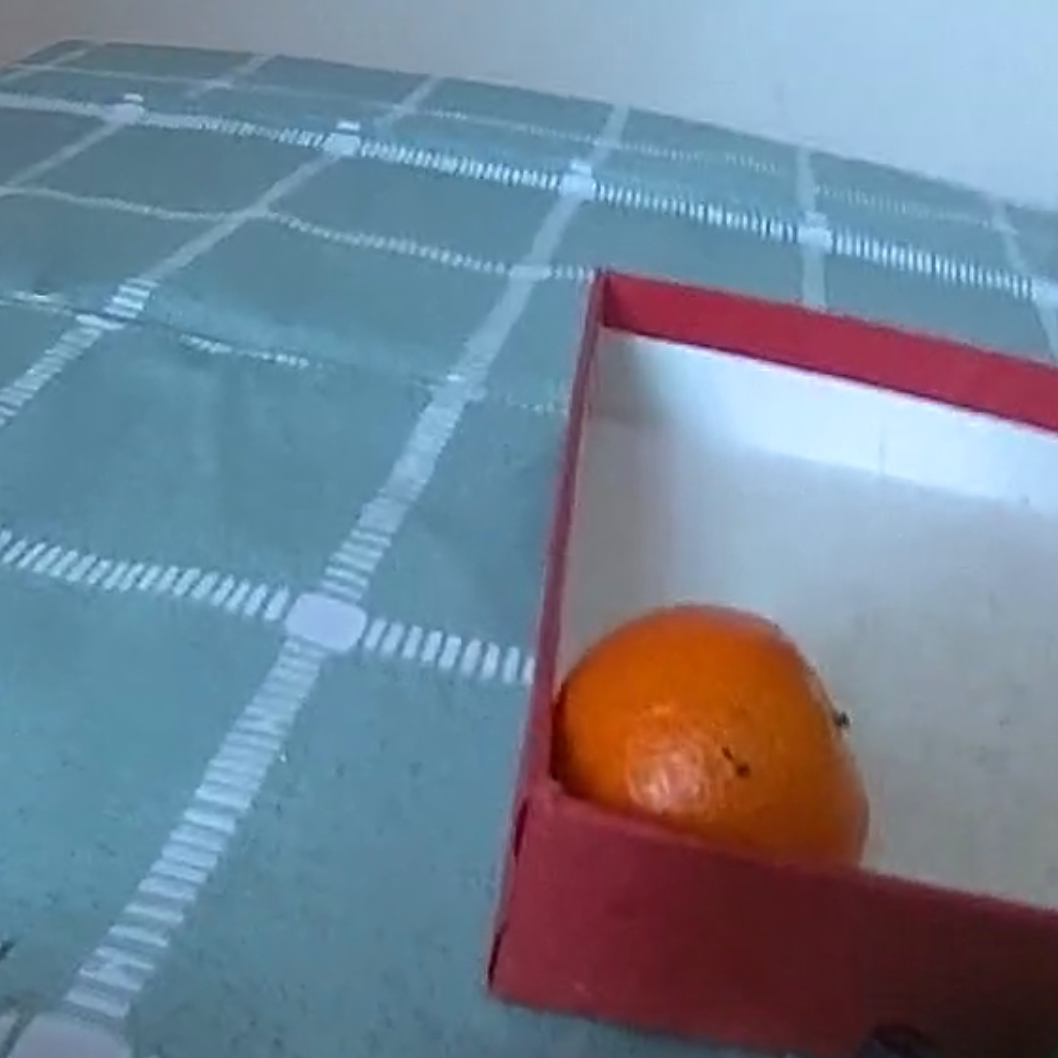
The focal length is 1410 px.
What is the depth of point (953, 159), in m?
0.828
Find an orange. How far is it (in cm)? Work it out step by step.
Pixel: (705, 735)
Endpoints: (560, 688), (854, 761)
Size in the image = sqrt((854 - 560)^2 + (761 - 688)^2) = 303 px
Physical size: about 3.7 cm
Depth = focal length * physical size / size in the image = 1410 * 3.7 / 303 = 17.2 cm
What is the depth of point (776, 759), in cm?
15.7
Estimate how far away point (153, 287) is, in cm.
35.6
